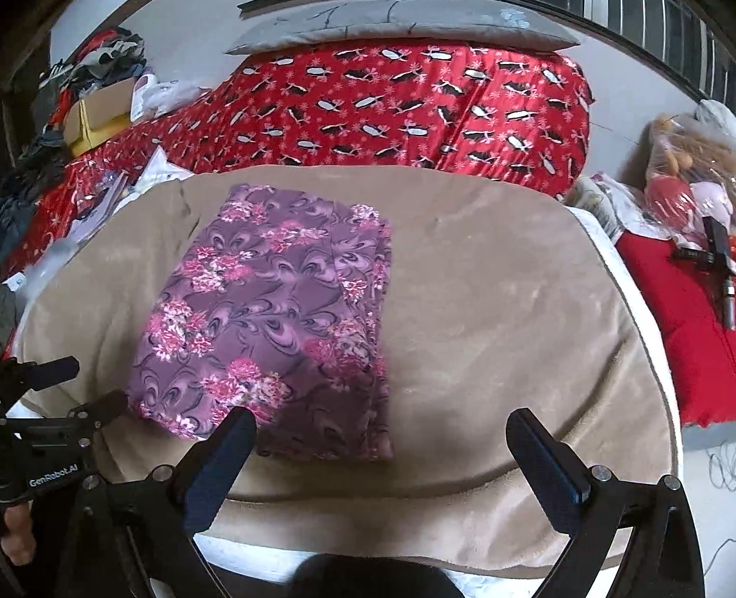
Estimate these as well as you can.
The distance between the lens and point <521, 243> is 0.342 meters.
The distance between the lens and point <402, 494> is 0.163 meters.
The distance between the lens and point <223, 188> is 0.471 meters.
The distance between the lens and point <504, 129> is 0.467 meters.
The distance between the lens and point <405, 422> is 0.197 meters.
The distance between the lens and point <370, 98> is 0.487 meters.
